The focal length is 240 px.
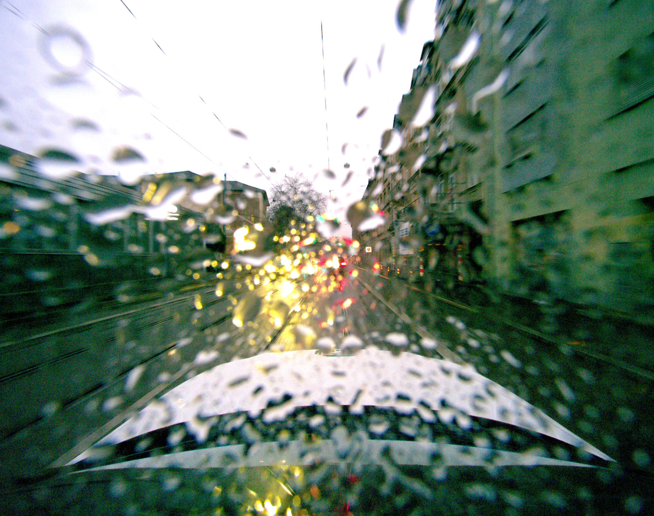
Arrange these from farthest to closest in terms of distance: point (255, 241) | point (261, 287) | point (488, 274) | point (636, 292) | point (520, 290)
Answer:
1. point (255, 241)
2. point (261, 287)
3. point (488, 274)
4. point (520, 290)
5. point (636, 292)

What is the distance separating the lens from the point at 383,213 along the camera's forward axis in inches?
1322

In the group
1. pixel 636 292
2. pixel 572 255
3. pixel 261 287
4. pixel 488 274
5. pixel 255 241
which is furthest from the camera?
pixel 255 241

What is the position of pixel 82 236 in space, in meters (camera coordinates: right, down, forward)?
(-12.83, -1.02, 12.59)

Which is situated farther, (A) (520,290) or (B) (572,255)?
(A) (520,290)

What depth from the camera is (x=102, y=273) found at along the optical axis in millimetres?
13817

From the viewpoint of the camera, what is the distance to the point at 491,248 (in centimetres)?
1066

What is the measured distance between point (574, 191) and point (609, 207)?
1.04 meters

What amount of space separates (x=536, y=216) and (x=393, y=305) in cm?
615

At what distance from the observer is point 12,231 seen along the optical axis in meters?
10.00

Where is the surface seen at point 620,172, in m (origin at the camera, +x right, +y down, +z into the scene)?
(7.06, -2.04, 5.98)

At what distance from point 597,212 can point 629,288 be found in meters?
2.00

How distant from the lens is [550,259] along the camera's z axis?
7143 mm

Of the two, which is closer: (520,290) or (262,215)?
(520,290)

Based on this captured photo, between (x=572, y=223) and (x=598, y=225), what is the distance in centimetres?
71

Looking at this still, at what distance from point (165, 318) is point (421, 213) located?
10.2 meters

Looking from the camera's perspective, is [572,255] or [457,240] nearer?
[572,255]

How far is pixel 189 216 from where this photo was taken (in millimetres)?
22323

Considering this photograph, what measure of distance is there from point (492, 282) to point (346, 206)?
1950 cm

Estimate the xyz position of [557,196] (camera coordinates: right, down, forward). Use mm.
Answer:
(6979, -1826, 7567)

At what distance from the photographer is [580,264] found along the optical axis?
6.91 m

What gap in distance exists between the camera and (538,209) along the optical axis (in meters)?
8.28

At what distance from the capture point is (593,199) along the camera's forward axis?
6502 millimetres
